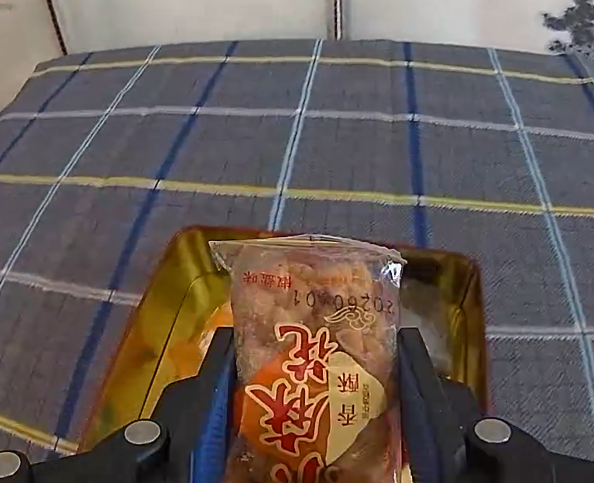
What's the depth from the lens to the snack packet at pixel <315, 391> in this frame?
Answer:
9.8 centimeters
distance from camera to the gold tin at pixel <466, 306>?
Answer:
24.5 centimeters
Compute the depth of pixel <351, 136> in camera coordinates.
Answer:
40.7 centimeters
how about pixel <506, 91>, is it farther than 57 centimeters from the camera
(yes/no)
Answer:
no
